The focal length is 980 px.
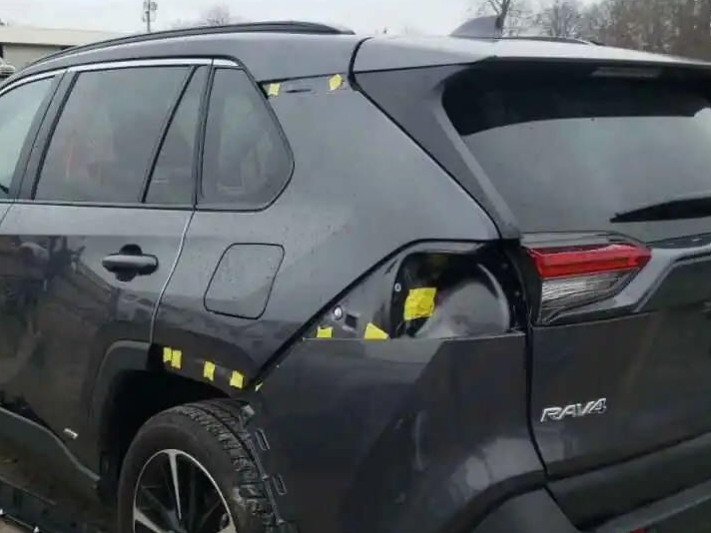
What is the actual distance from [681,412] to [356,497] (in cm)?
84

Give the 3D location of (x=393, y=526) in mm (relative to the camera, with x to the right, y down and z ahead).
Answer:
(89, 603, 2241)

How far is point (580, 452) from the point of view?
7.37 feet

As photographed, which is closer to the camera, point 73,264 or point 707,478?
point 707,478

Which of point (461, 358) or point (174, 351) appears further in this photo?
point (174, 351)

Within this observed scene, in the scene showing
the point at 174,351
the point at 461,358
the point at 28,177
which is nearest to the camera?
the point at 461,358

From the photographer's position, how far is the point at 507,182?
7.67ft

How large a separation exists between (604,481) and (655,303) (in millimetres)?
430

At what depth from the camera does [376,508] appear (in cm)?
226

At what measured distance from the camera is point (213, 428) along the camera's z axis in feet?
8.68

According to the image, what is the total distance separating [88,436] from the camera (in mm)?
3222

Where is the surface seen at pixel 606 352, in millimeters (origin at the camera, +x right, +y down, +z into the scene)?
(574, 200, 2269)

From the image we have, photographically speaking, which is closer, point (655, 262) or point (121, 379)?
point (655, 262)

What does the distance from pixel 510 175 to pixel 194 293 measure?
3.07ft

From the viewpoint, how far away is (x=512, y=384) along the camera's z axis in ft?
7.16

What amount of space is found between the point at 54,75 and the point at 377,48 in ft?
5.76

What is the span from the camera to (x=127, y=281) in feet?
9.76

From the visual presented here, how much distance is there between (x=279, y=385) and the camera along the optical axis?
7.97 feet

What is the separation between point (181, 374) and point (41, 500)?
1.57 meters

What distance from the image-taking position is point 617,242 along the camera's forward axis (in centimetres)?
231

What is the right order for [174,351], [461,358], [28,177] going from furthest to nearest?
[28,177], [174,351], [461,358]

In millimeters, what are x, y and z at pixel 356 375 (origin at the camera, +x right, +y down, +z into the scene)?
(3, 254, 2256)

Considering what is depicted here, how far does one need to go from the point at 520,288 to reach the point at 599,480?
0.49 m
